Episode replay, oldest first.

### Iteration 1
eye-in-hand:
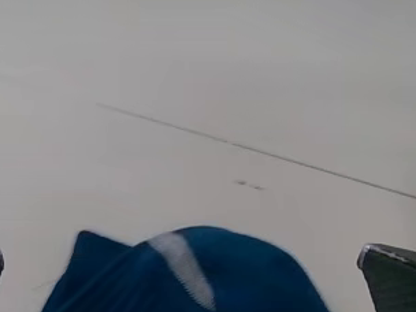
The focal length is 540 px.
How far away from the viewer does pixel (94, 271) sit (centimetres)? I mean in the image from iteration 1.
16.3 centimeters
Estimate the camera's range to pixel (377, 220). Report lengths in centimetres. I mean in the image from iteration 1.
21.8 centimeters

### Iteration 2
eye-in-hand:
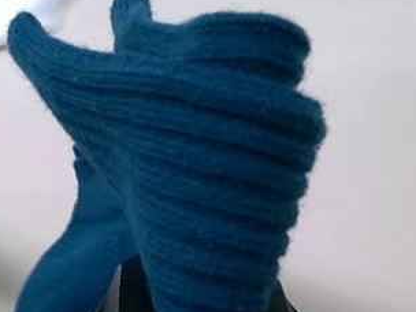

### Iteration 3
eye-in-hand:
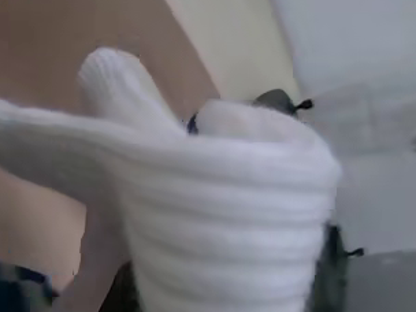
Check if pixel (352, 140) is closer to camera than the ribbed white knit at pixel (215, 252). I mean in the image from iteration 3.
No
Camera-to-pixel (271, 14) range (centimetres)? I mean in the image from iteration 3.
60.5 centimeters
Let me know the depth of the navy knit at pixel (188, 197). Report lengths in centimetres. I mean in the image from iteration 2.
6.0 centimeters
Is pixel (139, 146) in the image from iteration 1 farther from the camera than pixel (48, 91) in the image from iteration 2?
Yes
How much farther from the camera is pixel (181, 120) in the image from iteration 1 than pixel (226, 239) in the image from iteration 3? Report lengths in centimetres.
19.0 centimeters
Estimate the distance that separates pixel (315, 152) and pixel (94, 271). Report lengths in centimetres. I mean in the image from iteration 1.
12.1 centimeters
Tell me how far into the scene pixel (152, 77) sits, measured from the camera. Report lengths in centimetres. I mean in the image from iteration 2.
6.0 centimeters
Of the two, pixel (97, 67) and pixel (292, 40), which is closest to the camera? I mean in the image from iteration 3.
Pixel (97, 67)
